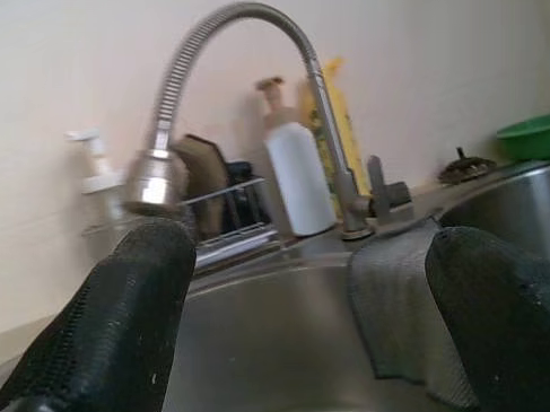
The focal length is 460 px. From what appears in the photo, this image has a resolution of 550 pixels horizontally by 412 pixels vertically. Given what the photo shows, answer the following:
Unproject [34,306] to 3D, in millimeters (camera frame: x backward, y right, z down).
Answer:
(-523, -271, 113)

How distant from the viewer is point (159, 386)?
8.0cm

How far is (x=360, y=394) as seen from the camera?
44.0 centimetres

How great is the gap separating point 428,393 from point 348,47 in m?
0.43

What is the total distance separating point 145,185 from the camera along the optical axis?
11.84 inches

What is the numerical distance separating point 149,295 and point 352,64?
1.902ft

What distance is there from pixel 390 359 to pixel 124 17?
0.47 meters

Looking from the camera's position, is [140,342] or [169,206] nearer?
[140,342]

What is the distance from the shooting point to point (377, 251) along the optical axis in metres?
0.41

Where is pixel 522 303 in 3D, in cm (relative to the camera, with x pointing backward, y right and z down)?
(-6.9, 3.7, 1.5)

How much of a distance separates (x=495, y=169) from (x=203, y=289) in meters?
0.40

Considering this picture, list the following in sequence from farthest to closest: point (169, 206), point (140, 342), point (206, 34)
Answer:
point (206, 34) → point (169, 206) → point (140, 342)

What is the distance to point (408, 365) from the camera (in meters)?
0.38

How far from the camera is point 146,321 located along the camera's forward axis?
0.236 feet

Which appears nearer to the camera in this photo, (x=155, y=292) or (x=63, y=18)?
(x=155, y=292)

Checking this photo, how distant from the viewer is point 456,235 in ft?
0.31

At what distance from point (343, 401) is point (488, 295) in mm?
415

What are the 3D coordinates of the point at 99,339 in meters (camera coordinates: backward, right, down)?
(-0.062, -0.023, 0.018)

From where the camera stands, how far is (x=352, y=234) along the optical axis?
48.6 cm

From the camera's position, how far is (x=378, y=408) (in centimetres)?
42.9

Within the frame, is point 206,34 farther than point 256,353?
No

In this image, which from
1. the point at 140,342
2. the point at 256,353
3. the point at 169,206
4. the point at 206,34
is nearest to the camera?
the point at 140,342

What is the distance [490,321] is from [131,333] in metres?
0.06
